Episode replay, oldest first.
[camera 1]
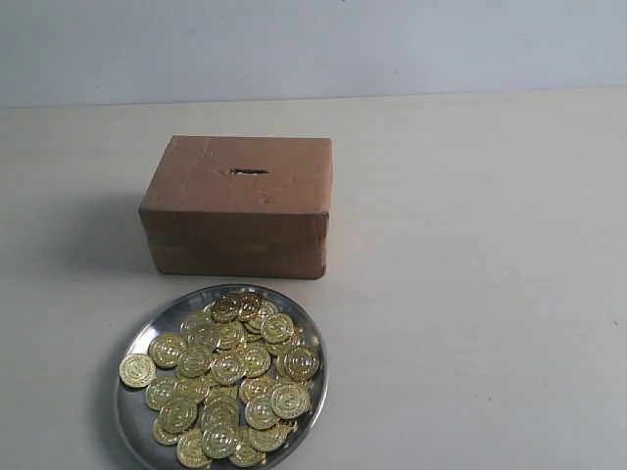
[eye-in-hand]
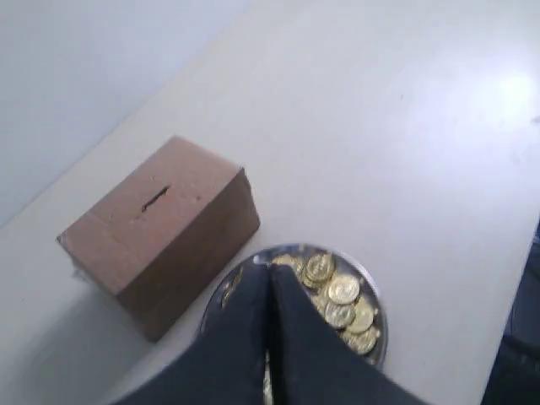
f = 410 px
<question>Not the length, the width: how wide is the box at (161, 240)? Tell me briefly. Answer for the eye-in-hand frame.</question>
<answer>Around 0.192 m, I'd say.</answer>
